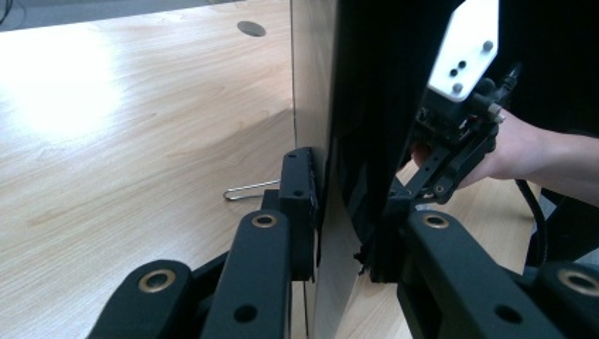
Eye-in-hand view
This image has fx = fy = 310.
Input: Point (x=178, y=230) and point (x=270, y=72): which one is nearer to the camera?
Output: Point (x=178, y=230)
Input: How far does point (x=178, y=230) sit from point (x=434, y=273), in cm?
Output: 23.8 cm
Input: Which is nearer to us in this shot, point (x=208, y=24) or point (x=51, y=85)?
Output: Point (x=51, y=85)
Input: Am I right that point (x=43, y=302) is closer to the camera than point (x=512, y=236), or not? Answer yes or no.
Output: Yes
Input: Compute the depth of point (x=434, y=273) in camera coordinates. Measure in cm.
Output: 6.1 cm
